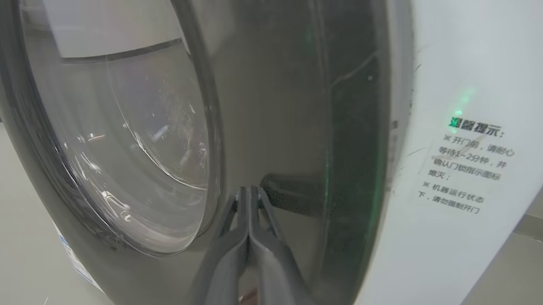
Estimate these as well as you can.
**Question:** Quick check: how far is the notice at pixel (467, 169) from the washing machine at pixel (495, 34)?
**Answer:** around 2.4 in

**Question:** The spot at (481, 258) and the spot at (13, 246): distance?
**Answer:** around 35.4 in

**Question:** Okay, the spot at (463, 158) versus the washing machine at pixel (495, 34): which one's closer to the camera?
**Answer:** the washing machine at pixel (495, 34)

**Question:** Distance from the spot at (463, 274) to the spot at (463, 158)?
**Answer:** around 2.7 in

**Question:** How do the spot at (13, 246) and the spot at (481, 258) compare, which is closer to the camera?
**Answer:** the spot at (481, 258)

**Question:** Of the spot at (514, 296) and the notice at pixel (467, 169), which sits deeper in the scene?
**Answer:** the spot at (514, 296)

